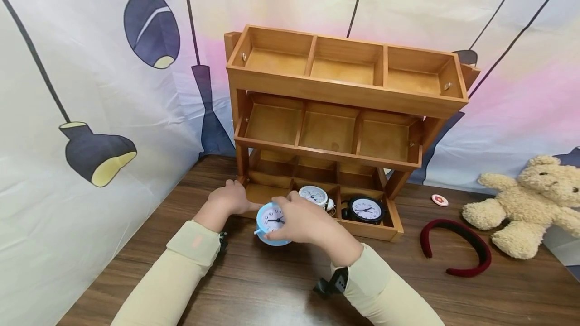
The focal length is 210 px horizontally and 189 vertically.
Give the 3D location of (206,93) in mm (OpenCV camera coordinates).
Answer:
(-222, -186, 522)

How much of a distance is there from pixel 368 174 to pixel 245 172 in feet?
1.293

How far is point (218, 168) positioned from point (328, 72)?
0.446 m

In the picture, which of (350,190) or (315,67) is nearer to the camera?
(315,67)

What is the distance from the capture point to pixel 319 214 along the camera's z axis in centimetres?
34.2

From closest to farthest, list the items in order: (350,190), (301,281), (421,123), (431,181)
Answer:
(301,281) → (421,123) → (350,190) → (431,181)

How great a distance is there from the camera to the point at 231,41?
359 mm

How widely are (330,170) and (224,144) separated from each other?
14.13 inches

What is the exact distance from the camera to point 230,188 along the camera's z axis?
46.7 centimetres

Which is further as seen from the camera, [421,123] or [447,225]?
[447,225]

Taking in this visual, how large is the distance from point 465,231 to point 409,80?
0.429 meters

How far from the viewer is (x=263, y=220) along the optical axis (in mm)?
420

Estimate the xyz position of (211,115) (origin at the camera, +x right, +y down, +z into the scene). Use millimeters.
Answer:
(-227, -138, 566)

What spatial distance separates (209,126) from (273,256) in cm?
40.7

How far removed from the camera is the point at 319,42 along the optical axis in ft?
1.338

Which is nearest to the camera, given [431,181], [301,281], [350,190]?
[301,281]

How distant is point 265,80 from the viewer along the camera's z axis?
361 millimetres

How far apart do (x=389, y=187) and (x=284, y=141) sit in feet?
1.074

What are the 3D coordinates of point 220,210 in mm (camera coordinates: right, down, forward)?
(-135, 94, 377)

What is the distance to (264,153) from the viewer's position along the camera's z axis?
73.2 centimetres

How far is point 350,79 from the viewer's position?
413 millimetres

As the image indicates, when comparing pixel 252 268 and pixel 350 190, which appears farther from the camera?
pixel 350 190

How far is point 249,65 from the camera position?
0.415 metres
